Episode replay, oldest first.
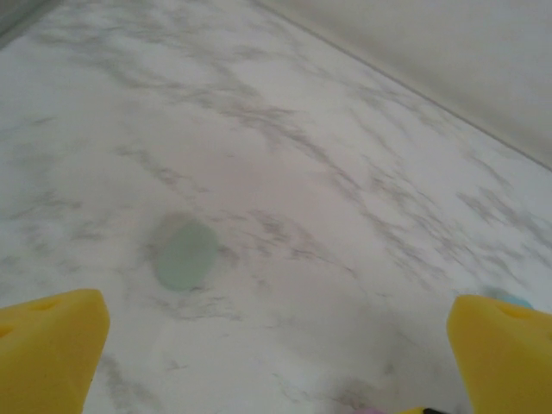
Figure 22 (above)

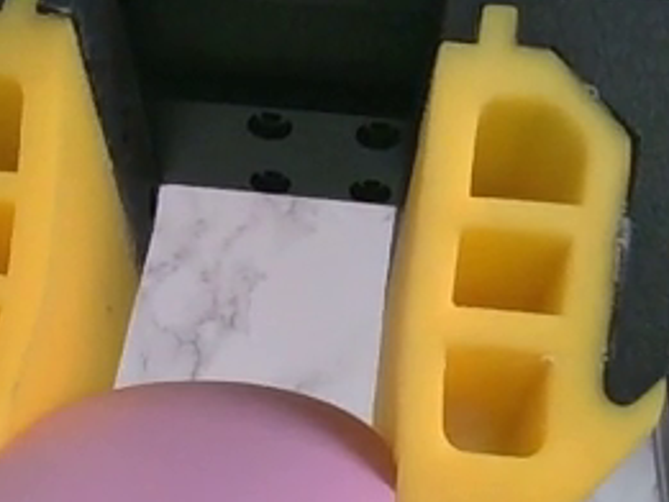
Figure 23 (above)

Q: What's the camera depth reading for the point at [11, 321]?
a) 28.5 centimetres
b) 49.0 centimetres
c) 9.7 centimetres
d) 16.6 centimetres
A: c
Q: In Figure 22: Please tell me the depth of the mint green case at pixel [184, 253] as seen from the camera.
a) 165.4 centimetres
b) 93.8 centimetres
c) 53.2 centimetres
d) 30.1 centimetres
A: d
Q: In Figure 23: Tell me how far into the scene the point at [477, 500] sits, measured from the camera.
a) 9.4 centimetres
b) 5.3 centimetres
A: a
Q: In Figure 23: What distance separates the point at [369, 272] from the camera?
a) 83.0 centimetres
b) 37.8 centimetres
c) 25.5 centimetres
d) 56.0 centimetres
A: d
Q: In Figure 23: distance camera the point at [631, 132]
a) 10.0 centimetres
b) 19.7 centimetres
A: a
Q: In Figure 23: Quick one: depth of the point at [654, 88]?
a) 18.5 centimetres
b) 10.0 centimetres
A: b
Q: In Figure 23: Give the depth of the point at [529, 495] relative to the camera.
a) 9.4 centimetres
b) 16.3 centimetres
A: a
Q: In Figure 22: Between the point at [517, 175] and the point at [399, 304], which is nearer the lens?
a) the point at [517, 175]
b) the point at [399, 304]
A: b
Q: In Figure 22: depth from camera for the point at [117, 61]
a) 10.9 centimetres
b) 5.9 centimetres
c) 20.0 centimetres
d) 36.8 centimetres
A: d
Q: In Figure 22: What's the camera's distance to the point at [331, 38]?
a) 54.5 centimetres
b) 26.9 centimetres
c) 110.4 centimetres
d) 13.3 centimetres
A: a
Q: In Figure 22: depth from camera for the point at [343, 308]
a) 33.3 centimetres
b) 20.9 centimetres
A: a
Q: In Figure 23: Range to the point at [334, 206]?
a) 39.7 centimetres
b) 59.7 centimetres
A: b
